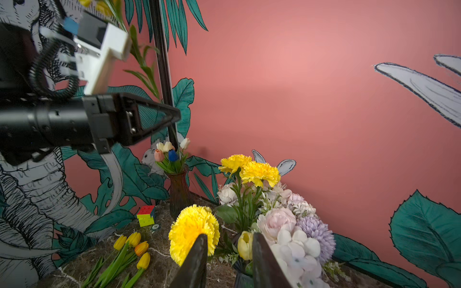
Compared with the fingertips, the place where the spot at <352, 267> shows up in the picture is lower.
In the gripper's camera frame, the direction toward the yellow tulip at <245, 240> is down.
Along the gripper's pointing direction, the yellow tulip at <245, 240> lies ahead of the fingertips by 9 centimeters.
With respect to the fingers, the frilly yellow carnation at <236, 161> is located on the right.
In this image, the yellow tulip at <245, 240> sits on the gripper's right.
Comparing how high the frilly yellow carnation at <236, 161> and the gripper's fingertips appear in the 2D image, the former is higher.
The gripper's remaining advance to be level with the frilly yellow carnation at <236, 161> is 22 centimeters.
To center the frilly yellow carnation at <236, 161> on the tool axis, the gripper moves 1 centimeter right and 8 centimeters down.
